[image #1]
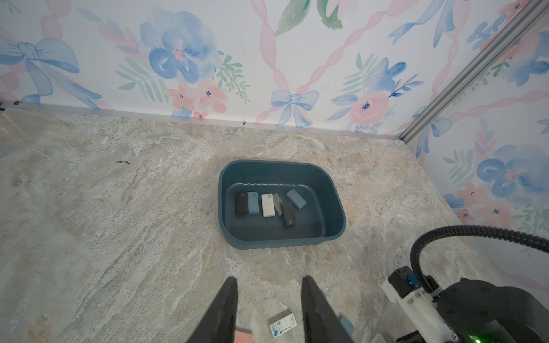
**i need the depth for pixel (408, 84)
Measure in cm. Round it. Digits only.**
60

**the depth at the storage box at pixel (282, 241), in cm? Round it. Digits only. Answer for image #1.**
32

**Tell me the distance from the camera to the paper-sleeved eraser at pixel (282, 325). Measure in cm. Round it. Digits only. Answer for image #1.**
30

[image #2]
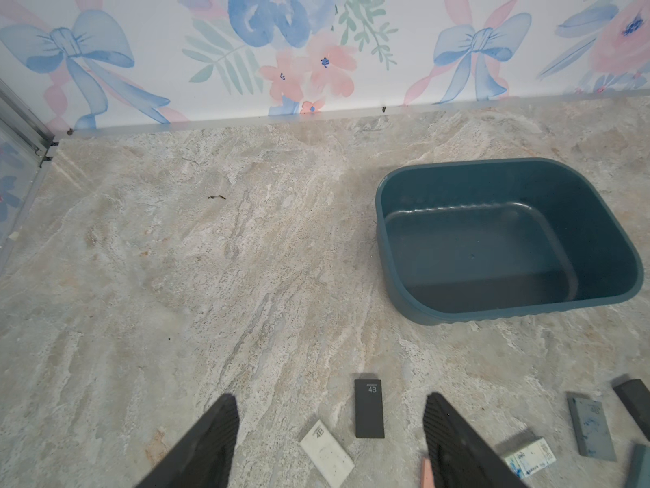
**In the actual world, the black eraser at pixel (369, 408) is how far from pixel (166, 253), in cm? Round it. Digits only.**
27

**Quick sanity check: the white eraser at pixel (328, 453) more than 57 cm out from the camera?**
No

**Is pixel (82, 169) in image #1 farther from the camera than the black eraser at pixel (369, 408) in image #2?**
Yes

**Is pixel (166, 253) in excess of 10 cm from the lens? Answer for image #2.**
Yes

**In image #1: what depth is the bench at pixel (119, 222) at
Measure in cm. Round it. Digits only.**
33

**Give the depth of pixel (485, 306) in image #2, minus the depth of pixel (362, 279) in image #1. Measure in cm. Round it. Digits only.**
-9

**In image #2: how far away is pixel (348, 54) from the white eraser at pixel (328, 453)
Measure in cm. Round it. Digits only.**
46

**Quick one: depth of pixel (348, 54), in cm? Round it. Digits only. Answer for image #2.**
41

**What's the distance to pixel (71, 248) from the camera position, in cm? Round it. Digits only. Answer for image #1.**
29

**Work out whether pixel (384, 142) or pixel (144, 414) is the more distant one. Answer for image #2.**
pixel (384, 142)

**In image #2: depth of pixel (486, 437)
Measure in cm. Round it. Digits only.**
24

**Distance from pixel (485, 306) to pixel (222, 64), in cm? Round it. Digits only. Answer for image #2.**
45

